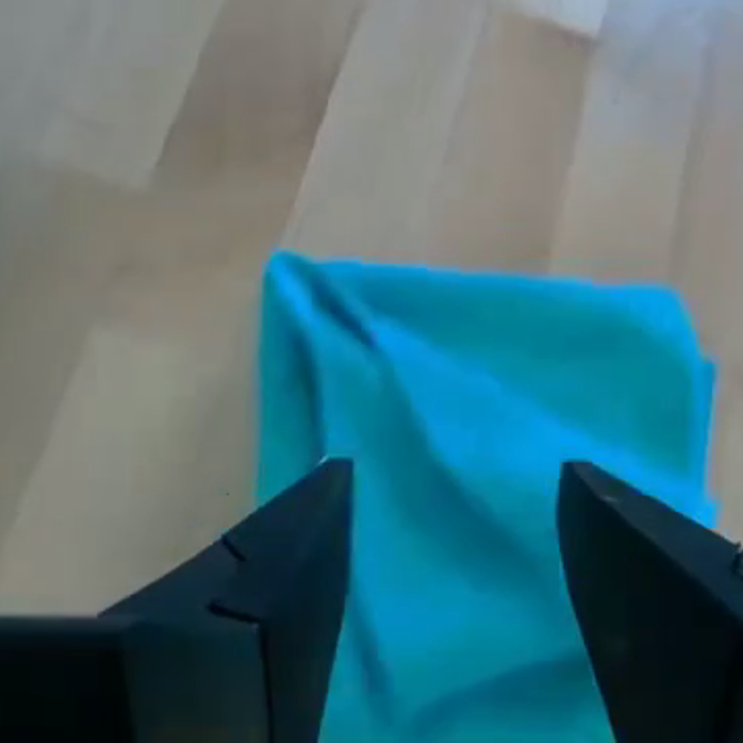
fingertip distance (the teal towel located at (x=461, y=378)):
110 mm.
